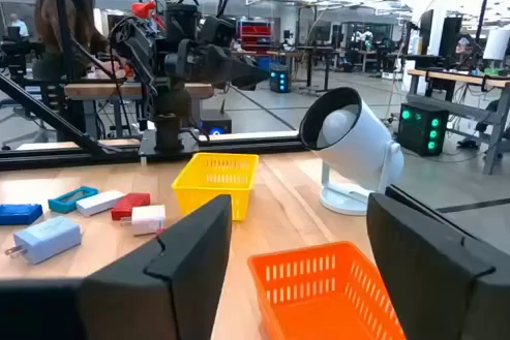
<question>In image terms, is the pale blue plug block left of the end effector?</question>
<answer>Yes</answer>
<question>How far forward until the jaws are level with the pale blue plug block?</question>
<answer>Along where the gripper points, the separation between its tips and the pale blue plug block is 235 mm.</answer>
